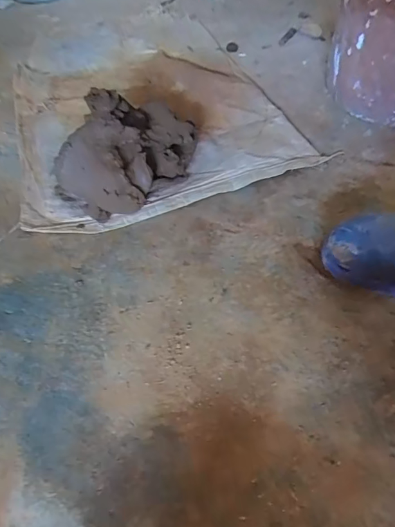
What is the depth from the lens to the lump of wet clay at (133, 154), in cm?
59.7
